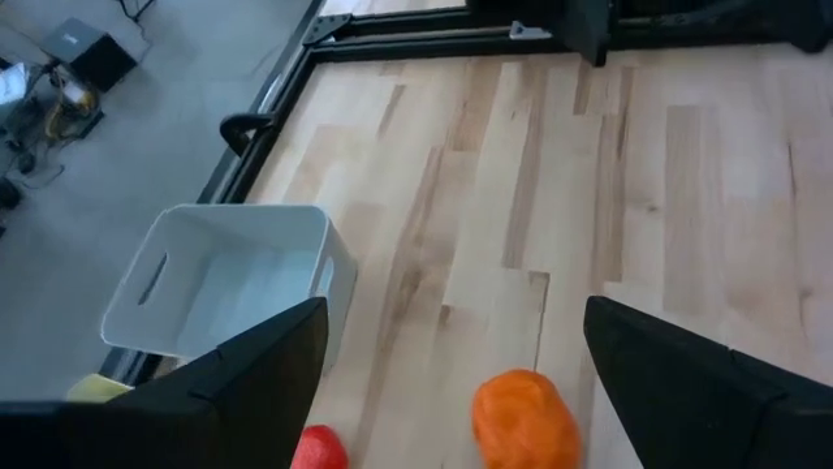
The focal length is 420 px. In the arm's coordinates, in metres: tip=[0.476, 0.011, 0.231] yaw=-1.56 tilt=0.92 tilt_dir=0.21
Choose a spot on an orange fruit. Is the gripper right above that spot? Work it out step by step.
Orange fruit: at (523, 417)
Going straight down, the gripper lands at: (511, 417)
Error right in the picture ≈ 0.008 m
Error up in the picture ≈ 0.000 m
Picture right, in the arm's axes = (cos(yaw), sin(yaw)) = (cos(-1.56), sin(-1.56)) = (0.011, -1.000)
Picture up, in the arm's axes = (-sin(yaw), cos(yaw)) = (1.000, 0.011)
Move = error right × picture right + error up × picture up = 0.008 × (0.011, -1.000) + 0.000 × (1.000, 0.011) = (0.000, -0.008) m
Target = tip + move = (0.476, 0.011) + (0.000, -0.008) = (0.476, 0.003) m
Length of the move = √(0.000² + (-0.008)²) = 0.008 m
Lined up (within 0.02 m)? 0.008 < 0.02, so yes
